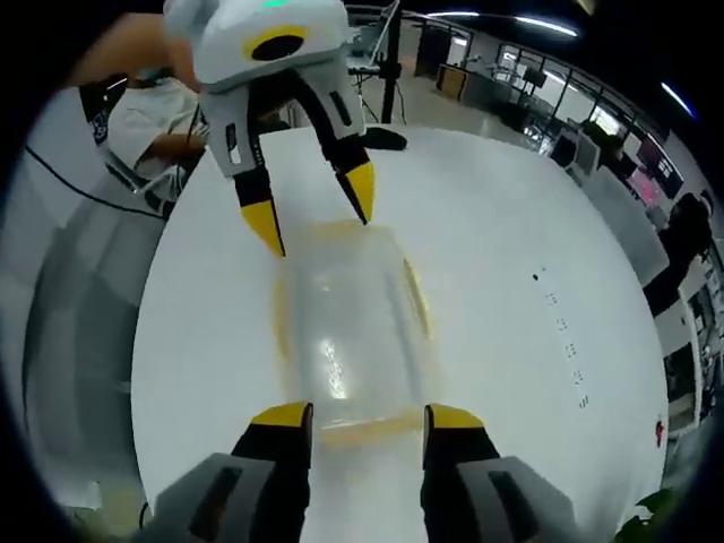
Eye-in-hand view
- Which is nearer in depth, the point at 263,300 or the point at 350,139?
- the point at 350,139
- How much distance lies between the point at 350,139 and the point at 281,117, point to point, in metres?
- 1.920m
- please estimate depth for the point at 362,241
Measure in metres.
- 0.303m
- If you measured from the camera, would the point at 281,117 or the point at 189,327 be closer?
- the point at 189,327
